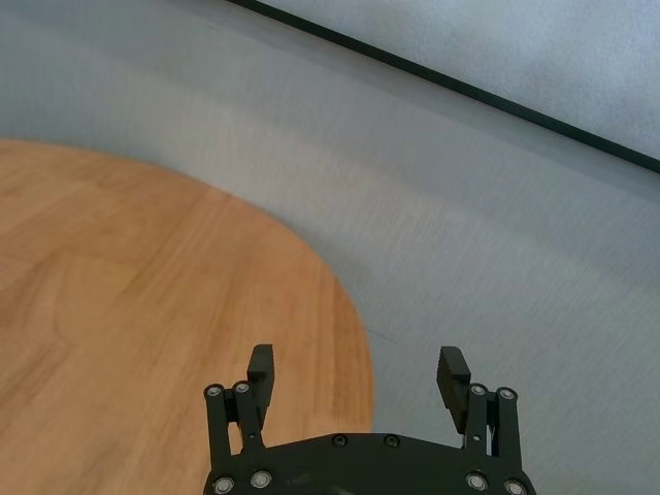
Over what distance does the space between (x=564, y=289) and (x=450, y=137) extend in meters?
0.248

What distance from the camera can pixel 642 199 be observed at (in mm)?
456

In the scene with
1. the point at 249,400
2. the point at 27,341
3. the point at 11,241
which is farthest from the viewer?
the point at 11,241

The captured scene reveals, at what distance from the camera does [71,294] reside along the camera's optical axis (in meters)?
0.335

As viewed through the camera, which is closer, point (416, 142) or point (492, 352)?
point (416, 142)

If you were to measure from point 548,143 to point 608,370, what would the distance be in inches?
12.97

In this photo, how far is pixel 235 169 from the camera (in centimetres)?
58.4

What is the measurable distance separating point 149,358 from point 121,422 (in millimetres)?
57

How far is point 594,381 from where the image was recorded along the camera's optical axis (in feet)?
1.853

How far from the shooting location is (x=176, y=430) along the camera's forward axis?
26.6 centimetres

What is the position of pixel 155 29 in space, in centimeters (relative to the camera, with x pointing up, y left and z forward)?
(29.1, 23.1, 53.2)

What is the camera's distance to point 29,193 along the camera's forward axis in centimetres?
43.6

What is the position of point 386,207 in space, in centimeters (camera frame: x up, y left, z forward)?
(5.6, -7.5, 54.6)

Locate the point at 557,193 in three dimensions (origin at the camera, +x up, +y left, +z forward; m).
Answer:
(0.067, -0.270, 0.479)

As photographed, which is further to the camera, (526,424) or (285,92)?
(526,424)

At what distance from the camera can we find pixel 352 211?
0.562 metres

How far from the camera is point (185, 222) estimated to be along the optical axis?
0.493m

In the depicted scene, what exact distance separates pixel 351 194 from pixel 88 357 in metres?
0.365

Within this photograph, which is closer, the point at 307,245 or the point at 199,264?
the point at 199,264

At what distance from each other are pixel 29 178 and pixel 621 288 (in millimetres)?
719

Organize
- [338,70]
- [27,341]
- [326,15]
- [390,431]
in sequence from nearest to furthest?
[27,341] < [326,15] < [338,70] < [390,431]

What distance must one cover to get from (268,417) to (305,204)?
33.7cm

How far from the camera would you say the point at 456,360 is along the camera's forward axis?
0.160 meters
